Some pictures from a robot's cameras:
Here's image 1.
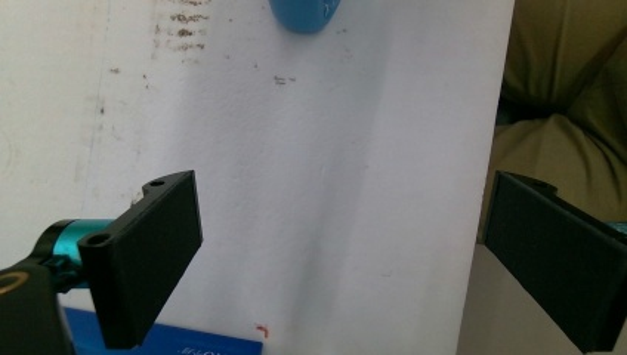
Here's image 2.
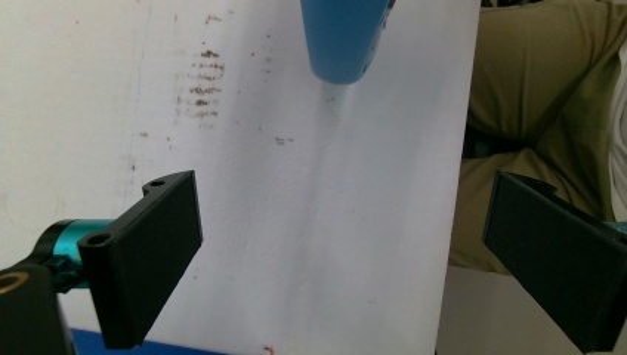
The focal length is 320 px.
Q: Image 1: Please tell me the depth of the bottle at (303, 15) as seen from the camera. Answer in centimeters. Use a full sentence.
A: The bottle at (303, 15) has a depth from the camera of 21.0 cm.
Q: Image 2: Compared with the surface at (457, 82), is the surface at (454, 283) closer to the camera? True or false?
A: False.
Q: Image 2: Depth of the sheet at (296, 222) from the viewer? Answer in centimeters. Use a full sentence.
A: From where the picture was taken, the sheet at (296, 222) is about 28.6 cm away.
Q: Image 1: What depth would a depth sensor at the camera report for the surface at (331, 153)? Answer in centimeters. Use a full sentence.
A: In camera coordinates, the surface at (331, 153) has a depth of 23.7 cm.
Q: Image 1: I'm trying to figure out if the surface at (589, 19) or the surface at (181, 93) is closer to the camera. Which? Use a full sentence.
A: Measured from the camera, the closer of the surface at (589, 19) and the surface at (181, 93) is the surface at (181, 93).
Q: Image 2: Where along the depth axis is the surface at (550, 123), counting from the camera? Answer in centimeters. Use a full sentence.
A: The distance between the lens and the surface at (550, 123) is 42.2 cm.
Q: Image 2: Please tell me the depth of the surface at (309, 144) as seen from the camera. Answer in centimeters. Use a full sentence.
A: The surface at (309, 144) lies at roughly 28.7 cm from the camera.
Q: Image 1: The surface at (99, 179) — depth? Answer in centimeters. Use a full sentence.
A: The surface at (99, 179) lies at roughly 24.2 cm from the camera.
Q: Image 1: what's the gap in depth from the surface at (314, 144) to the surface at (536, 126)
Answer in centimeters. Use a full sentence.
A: Compared with the surface at (314, 144), the surface at (536, 126) is farther from the lens by 15.1 cm.
